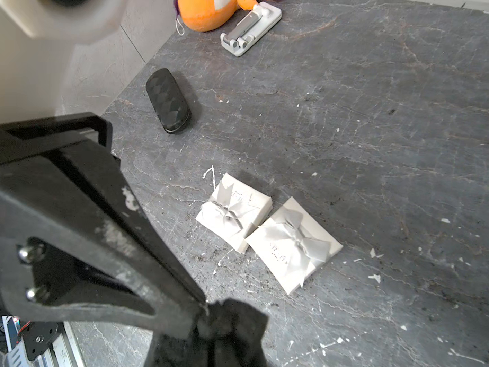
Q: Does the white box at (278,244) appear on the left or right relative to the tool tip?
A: Right
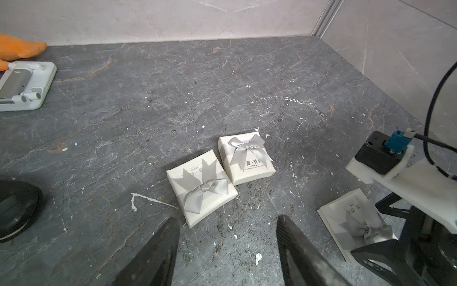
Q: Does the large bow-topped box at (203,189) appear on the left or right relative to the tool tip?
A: Left
